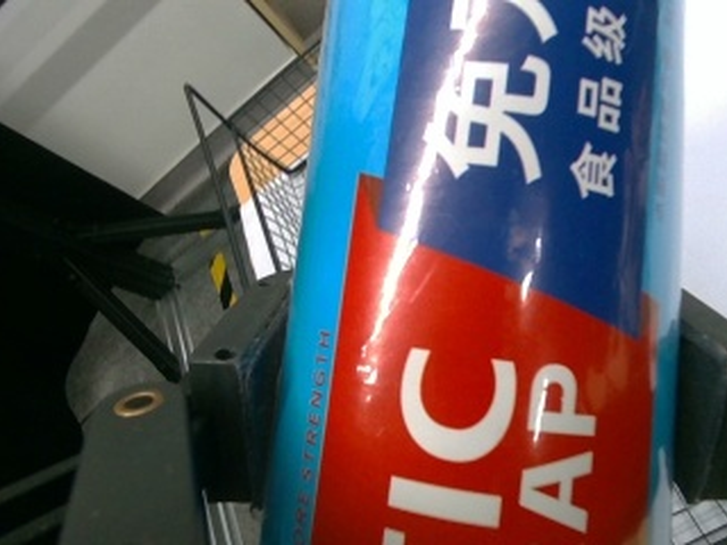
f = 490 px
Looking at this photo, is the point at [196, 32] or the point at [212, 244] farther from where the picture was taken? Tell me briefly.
The point at [212, 244] is farther.
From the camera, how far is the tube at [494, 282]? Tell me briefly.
Roughly 6 centimetres from the viewpoint.
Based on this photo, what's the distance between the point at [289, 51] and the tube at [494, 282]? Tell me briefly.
My estimate is 148 centimetres.
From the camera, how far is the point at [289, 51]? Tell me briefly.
I'd say 139 centimetres.
